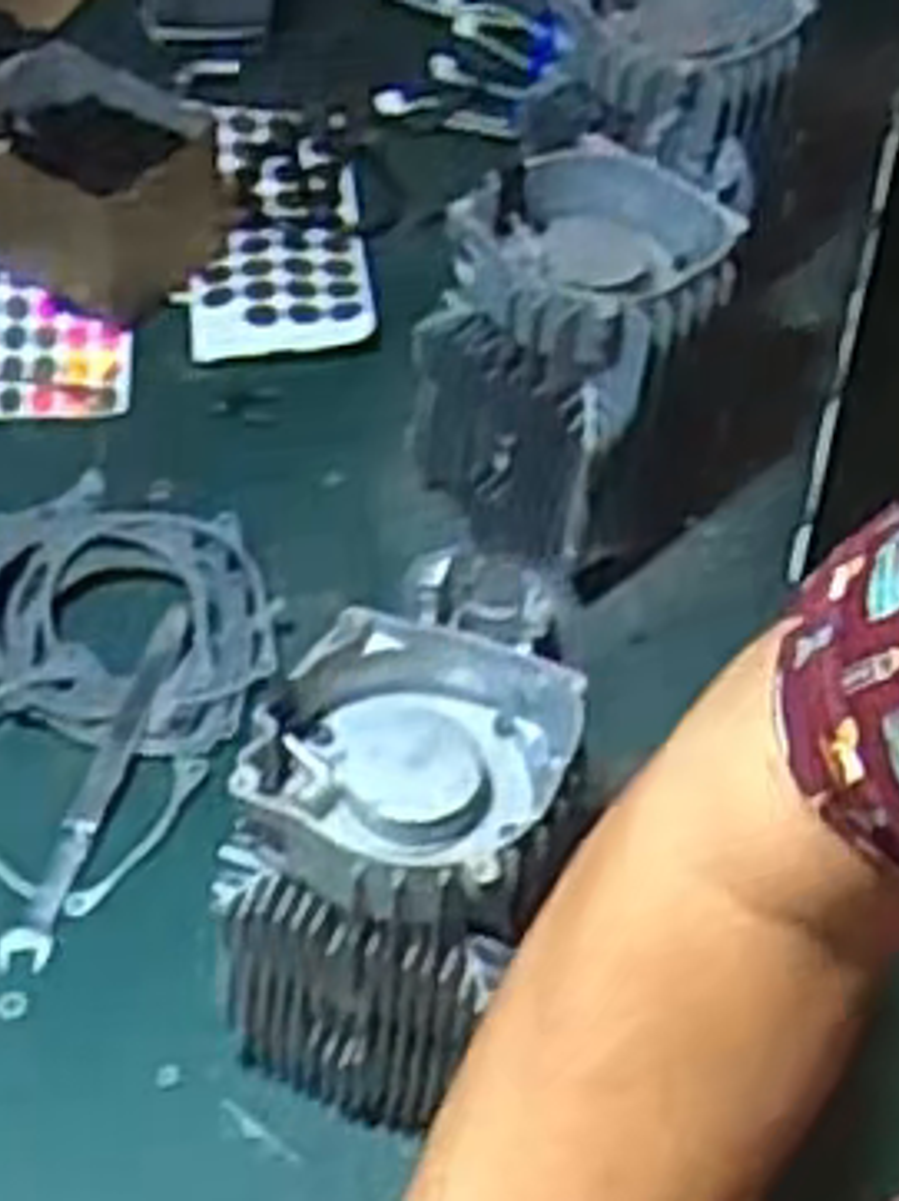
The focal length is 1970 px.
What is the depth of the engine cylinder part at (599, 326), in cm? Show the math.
Opposite edges: (672, 167), (472, 536)
Physical size ≈ 21.8 cm
Apparent size = √((672 − 472)² + (536 − 167)²) = 420 px
Depth = focal length × physical size / apparent size = 1970 × 21.8 / 420 = 102.3 cm
